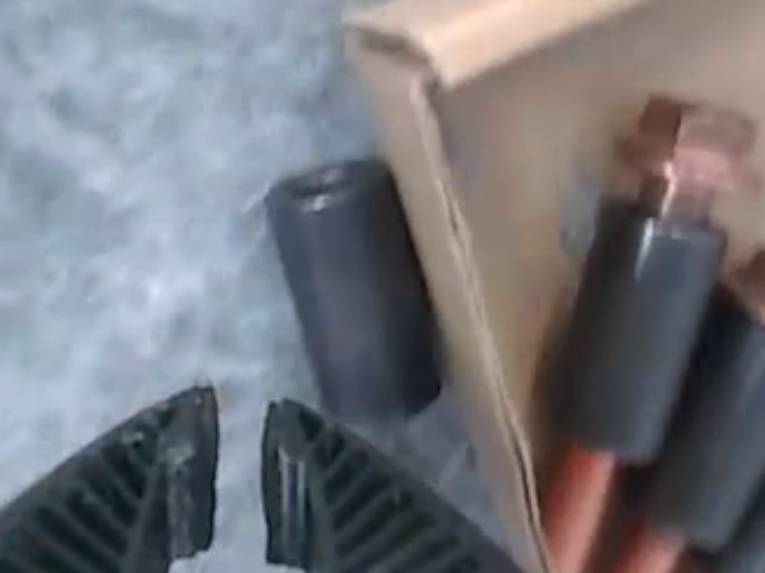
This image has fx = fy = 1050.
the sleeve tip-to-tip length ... 4 cm
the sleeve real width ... 2 cm
